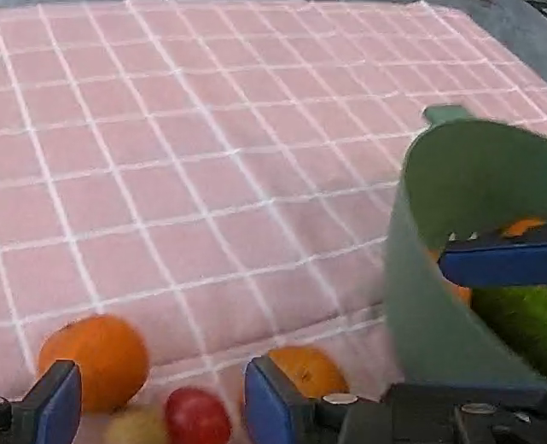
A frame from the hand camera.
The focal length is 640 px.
What is the range offset of the point at (369,222) behind the point at (462,343)? Give it in millimeters. Just the number.

136

What is the range offset of the point at (19,233) behind the point at (316,423)? Give it in millimeters. Just the number.

184

How far is the point at (316,423) to the point at (462,343)? Give it in millimeters. Just the number.

140

